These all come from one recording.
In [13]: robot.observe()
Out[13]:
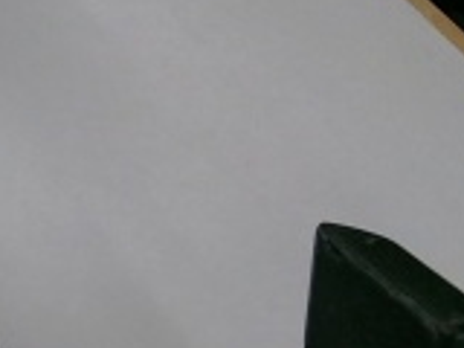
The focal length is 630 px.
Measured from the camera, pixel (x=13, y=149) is 9in away.
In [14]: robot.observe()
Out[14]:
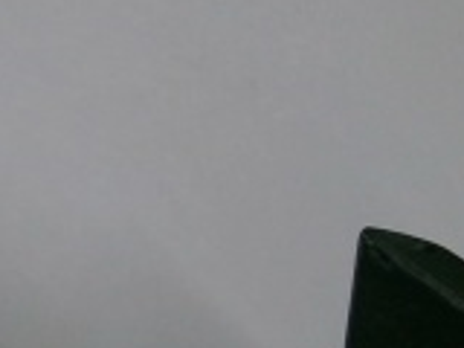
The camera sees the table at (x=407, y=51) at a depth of 13in.
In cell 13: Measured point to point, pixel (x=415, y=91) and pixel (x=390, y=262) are 12in apart.
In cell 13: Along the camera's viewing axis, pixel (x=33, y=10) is 11in out.
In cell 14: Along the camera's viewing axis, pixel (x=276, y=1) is 11in out.
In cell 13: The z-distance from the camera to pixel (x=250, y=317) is 9in.
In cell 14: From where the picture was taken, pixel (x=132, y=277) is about 7in away.
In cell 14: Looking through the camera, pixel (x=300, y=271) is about 8in away.
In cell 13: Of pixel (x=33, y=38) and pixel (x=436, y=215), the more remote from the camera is pixel (x=436, y=215).
